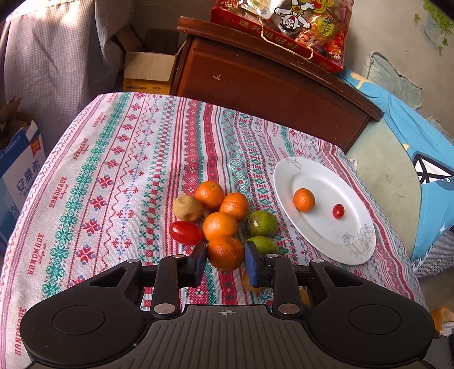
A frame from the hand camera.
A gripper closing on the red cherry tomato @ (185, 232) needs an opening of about 20 millimetres.
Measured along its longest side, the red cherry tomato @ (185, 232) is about 31 millimetres.
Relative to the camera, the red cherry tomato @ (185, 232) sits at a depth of 181 millimetres.
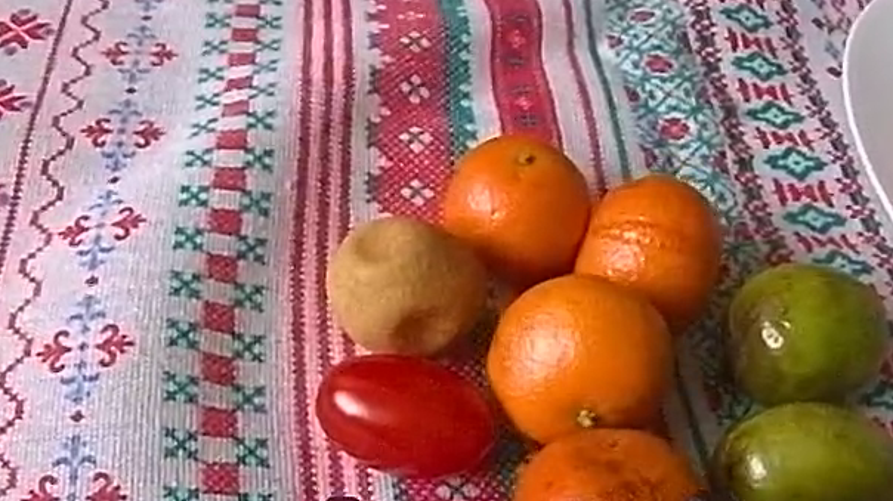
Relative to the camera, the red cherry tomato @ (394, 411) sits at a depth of 182 millimetres.
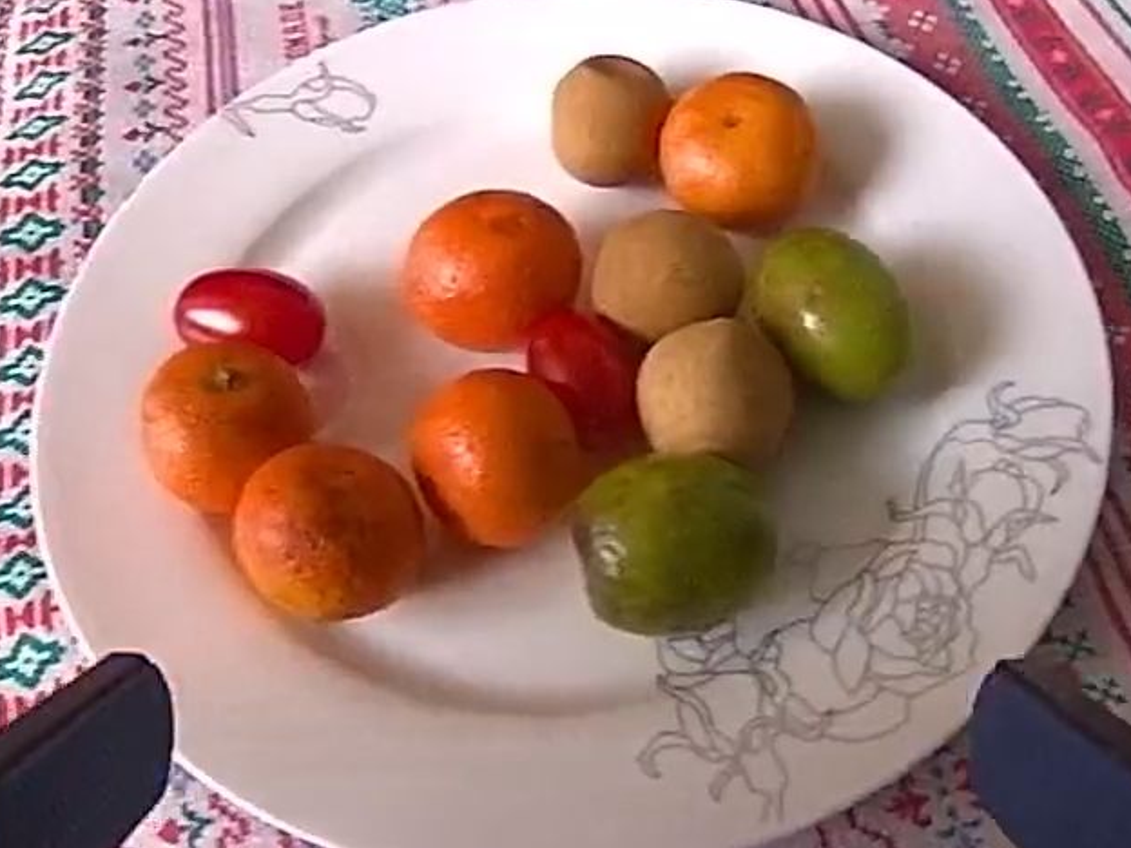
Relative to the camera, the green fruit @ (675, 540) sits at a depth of 204 millimetres.
